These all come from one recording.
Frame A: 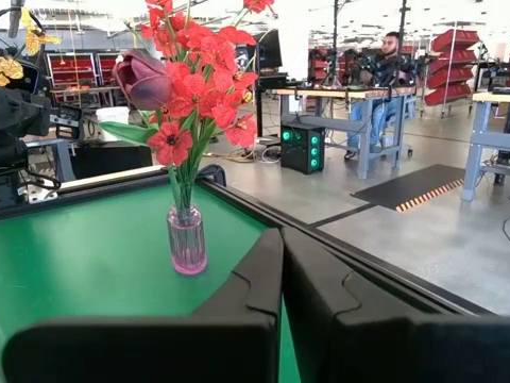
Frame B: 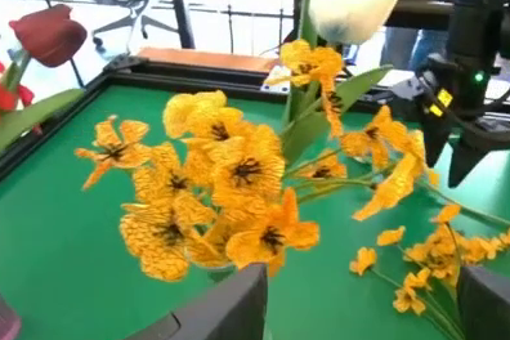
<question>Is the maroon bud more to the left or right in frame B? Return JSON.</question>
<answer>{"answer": "left"}</answer>
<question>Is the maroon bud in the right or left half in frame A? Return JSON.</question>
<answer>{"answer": "left"}</answer>
